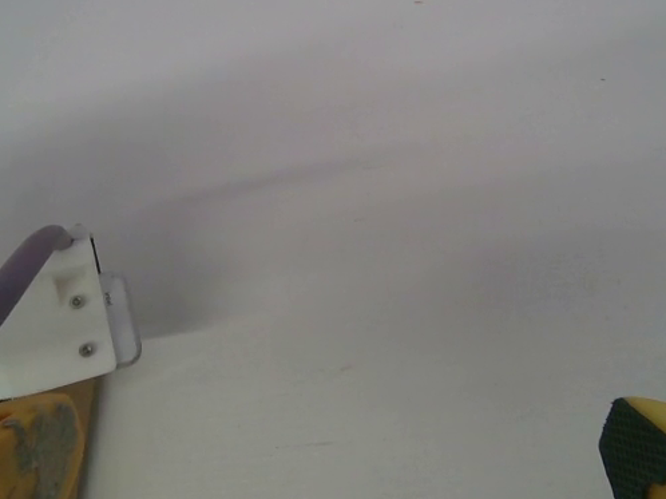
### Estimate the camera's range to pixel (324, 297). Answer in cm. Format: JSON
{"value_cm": 27}

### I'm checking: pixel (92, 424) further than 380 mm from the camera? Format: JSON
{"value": false}

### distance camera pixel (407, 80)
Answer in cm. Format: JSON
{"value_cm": 31}

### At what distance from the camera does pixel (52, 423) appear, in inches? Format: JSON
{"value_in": 3}

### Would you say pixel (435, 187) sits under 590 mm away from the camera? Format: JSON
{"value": true}

